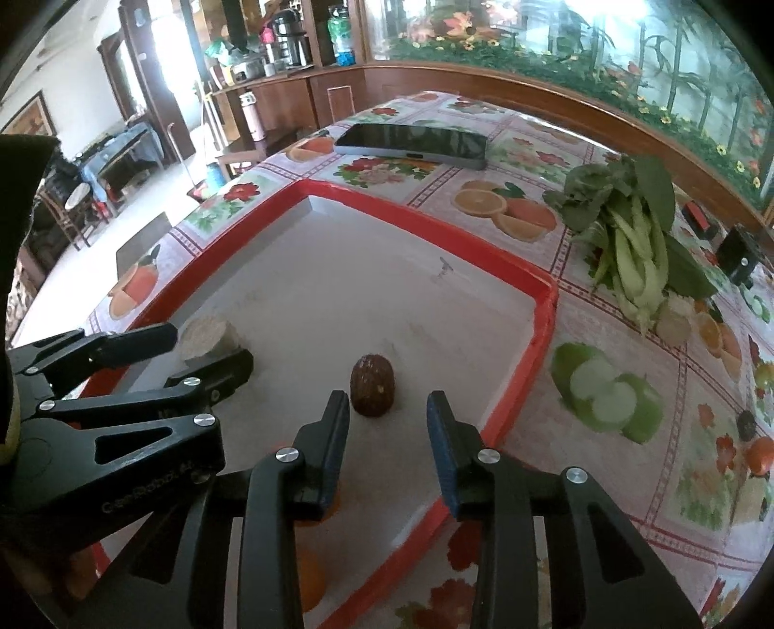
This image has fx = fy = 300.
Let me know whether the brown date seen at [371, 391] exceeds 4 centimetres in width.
No.
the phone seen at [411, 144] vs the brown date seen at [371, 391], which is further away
The phone.
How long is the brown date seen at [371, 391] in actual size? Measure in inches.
1.1 inches.
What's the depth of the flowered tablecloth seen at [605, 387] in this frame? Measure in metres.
0.128 metres.
